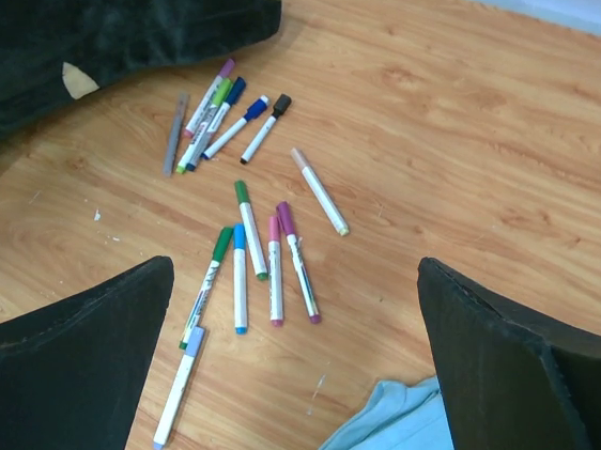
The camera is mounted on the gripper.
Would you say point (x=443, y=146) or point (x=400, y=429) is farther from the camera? Point (x=443, y=146)
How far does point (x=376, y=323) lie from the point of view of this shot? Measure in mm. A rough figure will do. Approximately 440 mm
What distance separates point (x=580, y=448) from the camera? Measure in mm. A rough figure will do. Approximately 65 mm
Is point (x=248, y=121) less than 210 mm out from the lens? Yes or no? No
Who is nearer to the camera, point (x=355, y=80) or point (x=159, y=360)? Point (x=159, y=360)
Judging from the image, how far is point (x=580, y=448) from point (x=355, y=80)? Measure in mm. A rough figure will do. Approximately 517 mm
